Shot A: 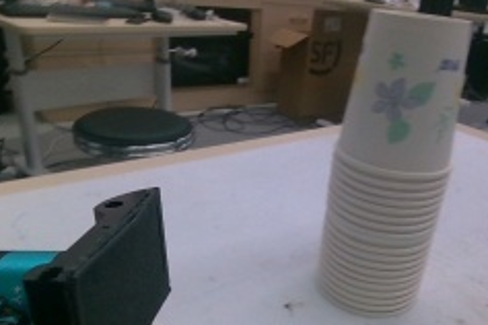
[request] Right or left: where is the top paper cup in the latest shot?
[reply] right
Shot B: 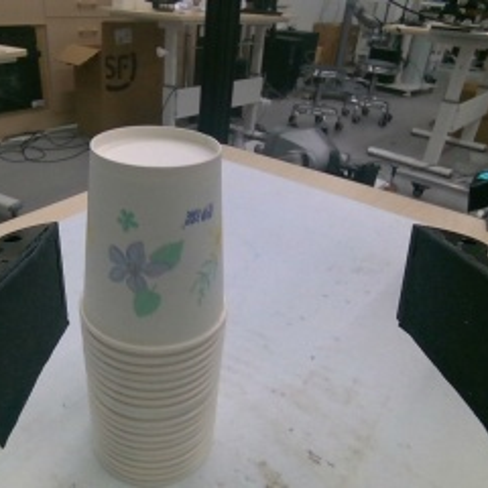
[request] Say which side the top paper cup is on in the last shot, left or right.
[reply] left
